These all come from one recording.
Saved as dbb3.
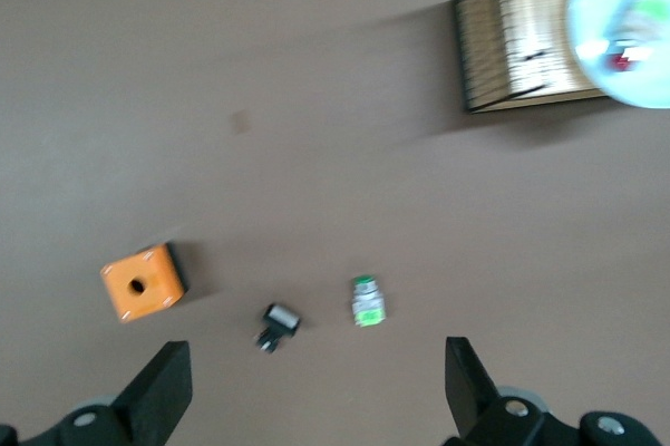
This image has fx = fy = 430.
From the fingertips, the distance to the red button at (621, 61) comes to 0.433 meters.
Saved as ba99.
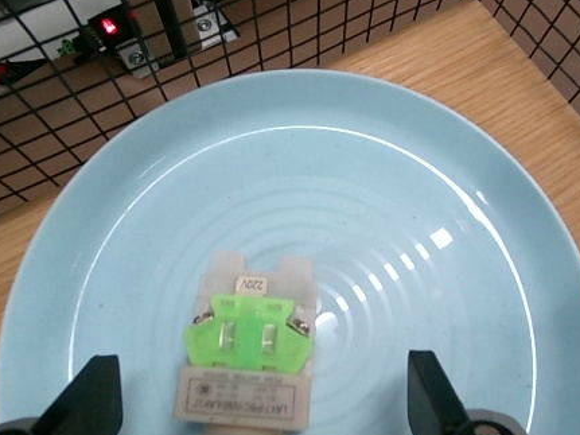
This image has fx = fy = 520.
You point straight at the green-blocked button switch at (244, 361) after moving 0.005 meters to the left and 0.009 meters up.
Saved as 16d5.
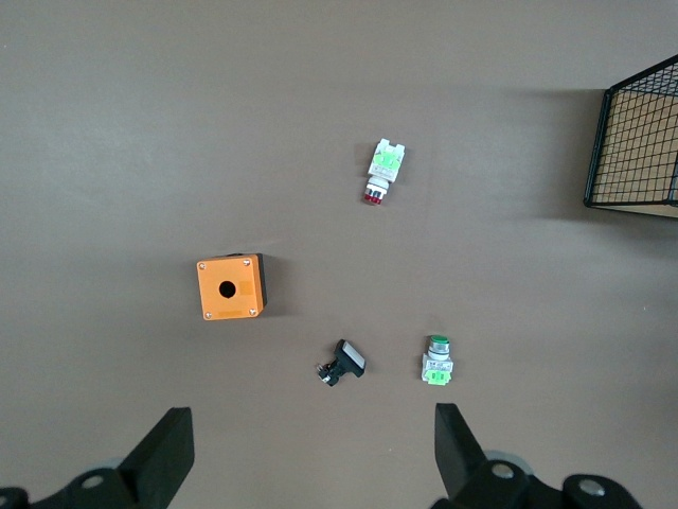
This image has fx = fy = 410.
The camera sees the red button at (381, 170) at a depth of 0.535 meters.
